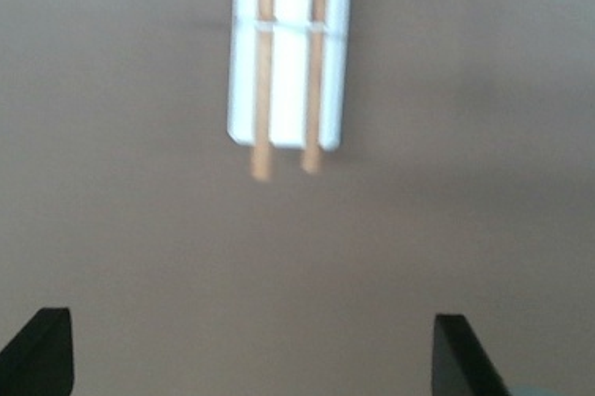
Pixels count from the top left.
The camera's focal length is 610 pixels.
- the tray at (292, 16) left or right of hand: right
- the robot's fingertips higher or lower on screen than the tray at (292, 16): lower
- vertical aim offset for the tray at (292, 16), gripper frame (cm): 11.8 up
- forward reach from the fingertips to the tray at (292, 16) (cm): 39.4
